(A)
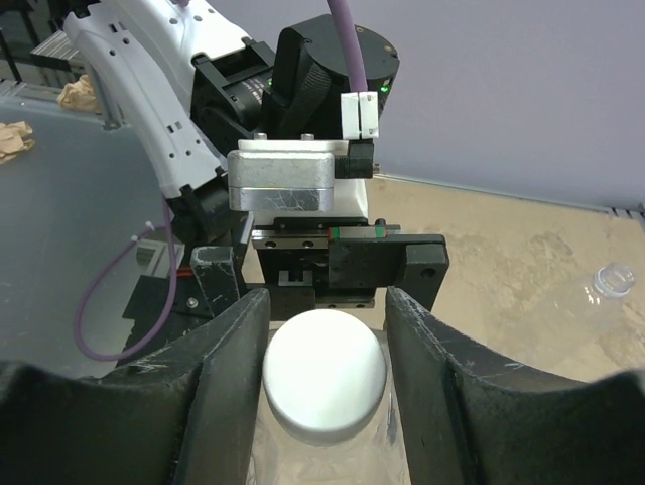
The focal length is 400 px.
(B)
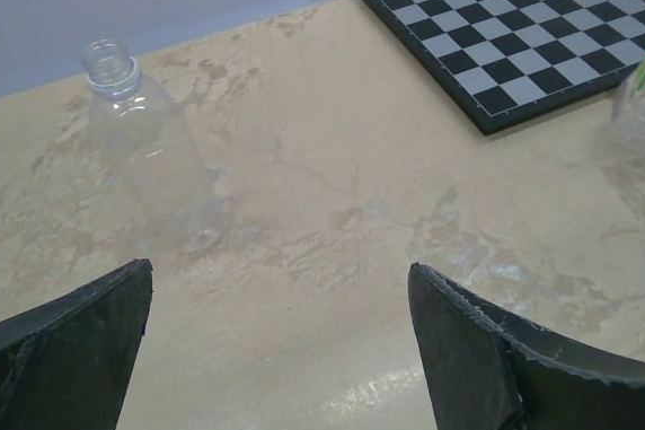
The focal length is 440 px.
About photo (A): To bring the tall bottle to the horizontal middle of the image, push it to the left.
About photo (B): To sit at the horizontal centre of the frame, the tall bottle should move right.
